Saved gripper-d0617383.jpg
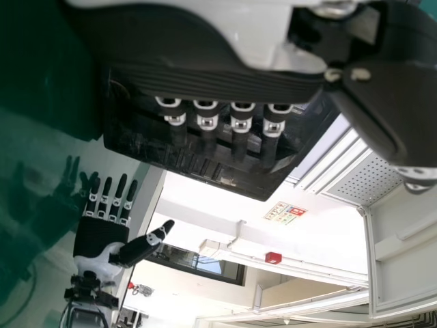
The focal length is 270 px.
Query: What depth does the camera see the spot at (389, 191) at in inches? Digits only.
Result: 32.5
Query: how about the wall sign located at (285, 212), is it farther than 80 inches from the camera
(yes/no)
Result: No
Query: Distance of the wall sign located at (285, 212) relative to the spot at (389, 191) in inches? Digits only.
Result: 16.4
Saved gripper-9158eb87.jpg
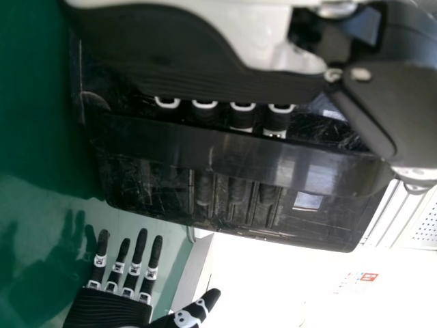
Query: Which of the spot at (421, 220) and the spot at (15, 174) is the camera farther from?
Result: spot at (421, 220)
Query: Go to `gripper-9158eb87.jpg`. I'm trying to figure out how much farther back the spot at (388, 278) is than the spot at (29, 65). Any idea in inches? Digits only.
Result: 23.4
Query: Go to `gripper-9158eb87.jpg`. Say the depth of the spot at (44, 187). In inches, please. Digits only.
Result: 6.9
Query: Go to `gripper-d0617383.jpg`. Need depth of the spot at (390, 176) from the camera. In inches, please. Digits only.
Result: 30.3
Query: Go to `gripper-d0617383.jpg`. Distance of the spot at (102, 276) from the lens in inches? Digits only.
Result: 12.3
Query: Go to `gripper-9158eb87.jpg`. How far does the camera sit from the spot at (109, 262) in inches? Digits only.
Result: 11.1
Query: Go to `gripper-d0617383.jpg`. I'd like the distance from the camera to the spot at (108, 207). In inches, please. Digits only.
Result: 15.2
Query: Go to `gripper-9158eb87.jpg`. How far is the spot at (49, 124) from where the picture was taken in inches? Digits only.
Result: 6.6
